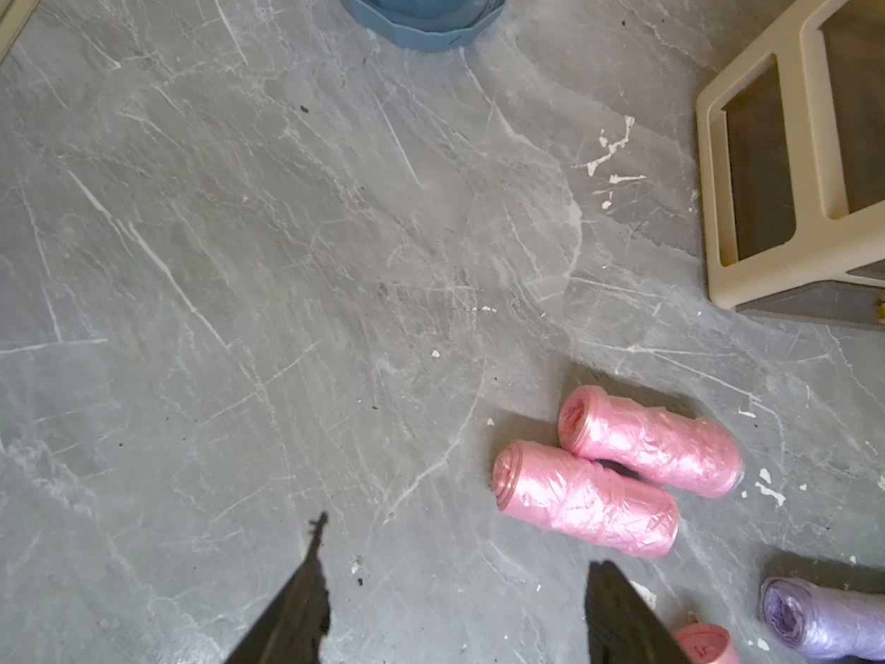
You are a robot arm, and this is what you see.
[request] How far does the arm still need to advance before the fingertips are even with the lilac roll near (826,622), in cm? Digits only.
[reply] 10.4
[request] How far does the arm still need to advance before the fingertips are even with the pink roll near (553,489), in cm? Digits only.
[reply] 12.2
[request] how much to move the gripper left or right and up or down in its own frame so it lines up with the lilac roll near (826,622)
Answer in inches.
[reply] right 8.3 and down 6.9
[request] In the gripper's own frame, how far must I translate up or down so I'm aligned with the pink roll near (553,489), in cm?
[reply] down 9.8
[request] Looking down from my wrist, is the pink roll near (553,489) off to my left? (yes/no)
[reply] No
